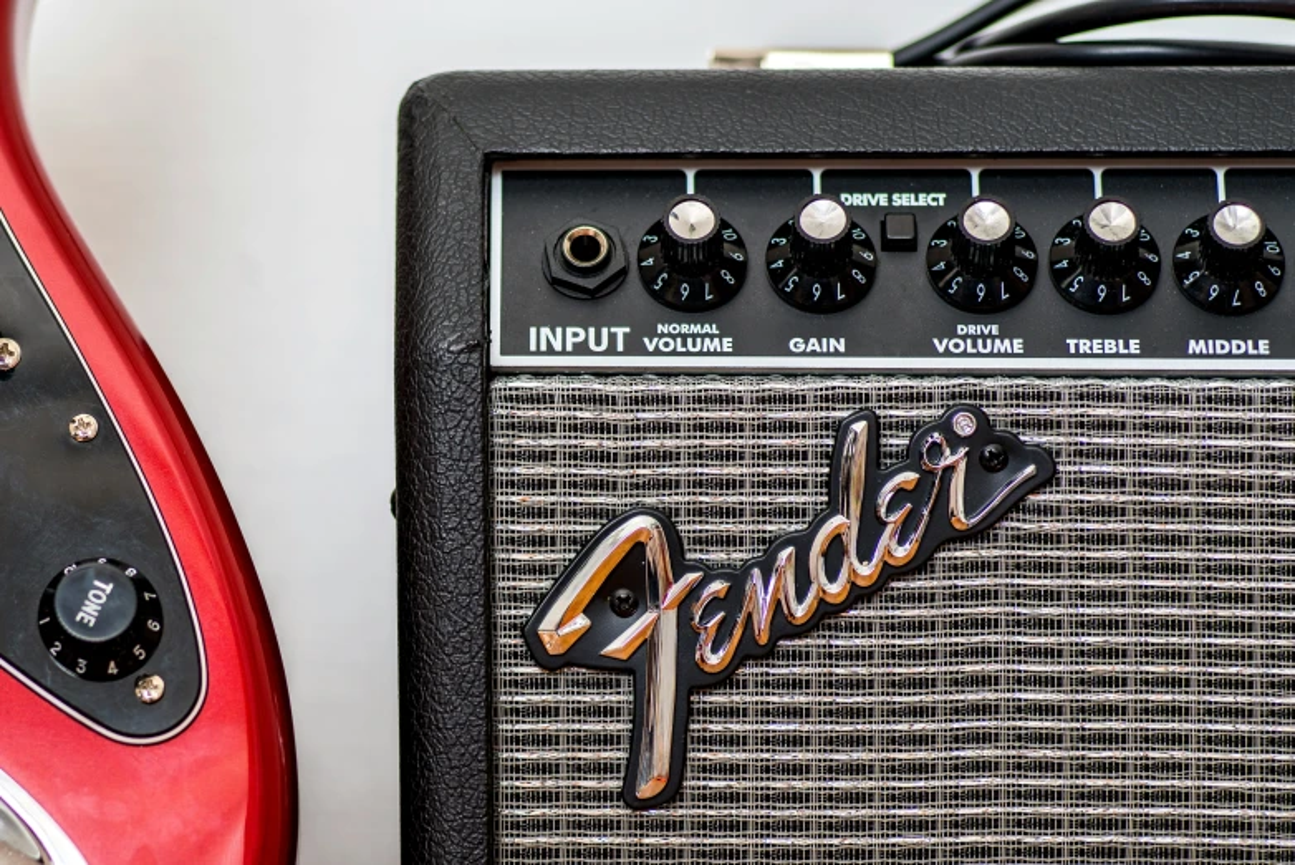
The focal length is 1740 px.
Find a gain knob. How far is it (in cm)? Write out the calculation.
Pixel: (820, 257)
Opposite edges: (813, 196), (827, 312)
Apparent size = sqrt((827 - 813)^2 + (312 - 196)^2) = 117 px
Physical size ≈ 2.6 cm
Distance from the camera = focal length * physical size / apparent size = 1740 * 2.6 / 117 = 38.7 cm
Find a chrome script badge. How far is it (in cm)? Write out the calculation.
Pixel: (774, 585)
Opposite edges: (540, 665), (1027, 446)
Apparent size = sqrt((1027 - 540)^2 + (665 - 446)^2) = 534 px
Physical size ≈ 11.8 cm
Distance from the camera = focal length * physical size / apparent size = 1740 * 11.8 / 534 = 38.4 cm
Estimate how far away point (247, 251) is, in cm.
51.6
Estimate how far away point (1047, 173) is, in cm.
40.1
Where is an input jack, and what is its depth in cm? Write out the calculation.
Pixel: (585, 259)
Opposite edges: (543, 257), (628, 264)
Apparent size = sqrt((628 - 543)^2 + (264 - 257)^2) = 85 px
Physical size ≈ 1.9 cm
Distance from the camera = focal length * physical size / apparent size = 1740 * 1.9 / 85 = 38.9 cm
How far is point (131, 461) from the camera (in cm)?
38.5
